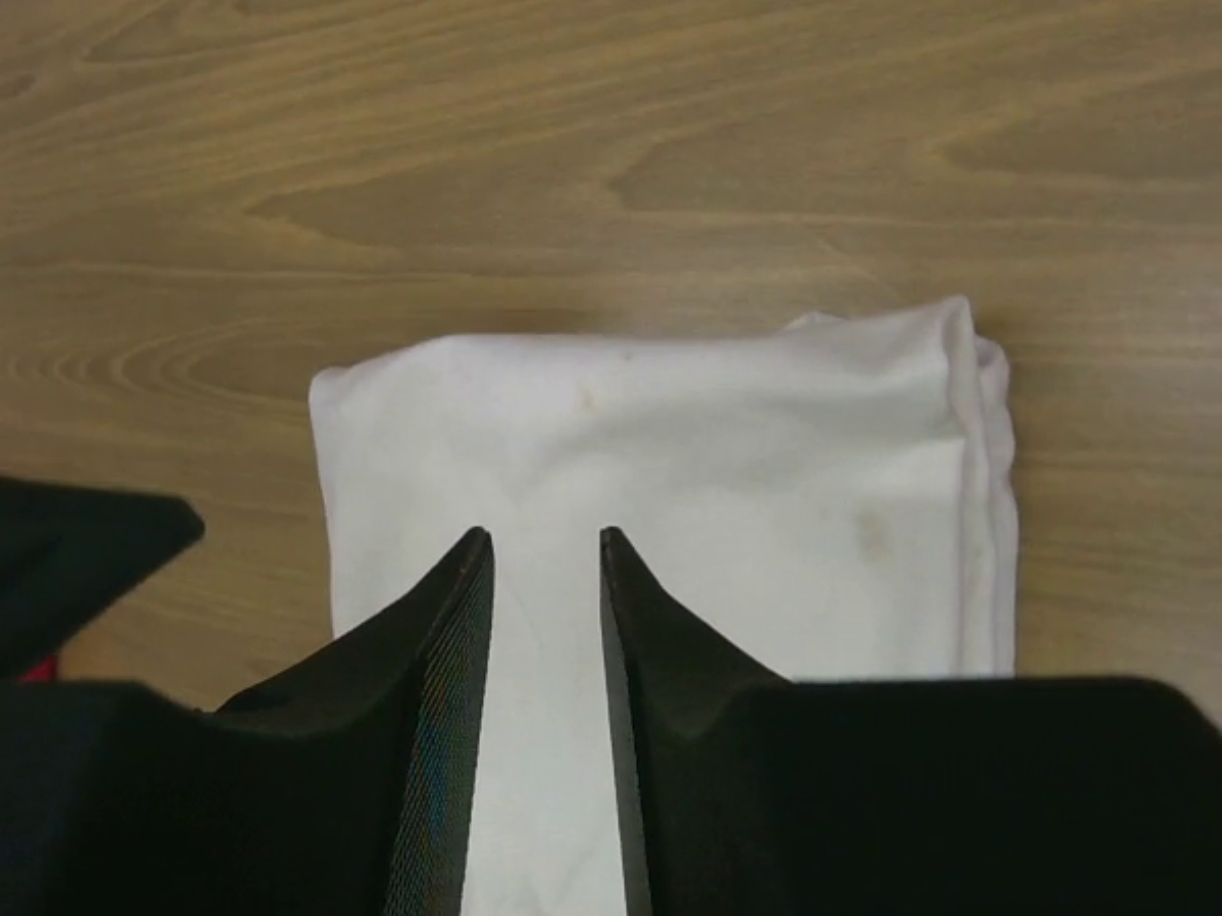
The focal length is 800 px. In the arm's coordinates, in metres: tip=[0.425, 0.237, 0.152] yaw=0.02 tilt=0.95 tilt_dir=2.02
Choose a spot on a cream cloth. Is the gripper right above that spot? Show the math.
Cream cloth: at (806, 476)
Where the gripper would land: (730, 491)
Offset right in the image ≈ 0.023 m
Offset up in the image ≈ 0.006 m
Image right, in the arm's axes = (cos(yaw), sin(yaw)) = (cos(0.02), sin(0.02)) = (1.000, 0.020)
Image up, in the arm's axes = (-sin(yaw), cos(yaw)) = (-0.020, 1.000)
Move = offset right * image right + offset up * image up = 0.023 * (1.000, 0.020) + 0.006 * (-0.020, 1.000) = (0.023, 0.006) m
Goal = tip + move = (0.425, 0.237) + (0.023, 0.006) = (0.448, 0.243) m
Length of the move = sqrt(0.023^2 + 0.006^2) = 0.024 m
Lined up (within 0.02 m)? 0.024 >= 0.02, so no
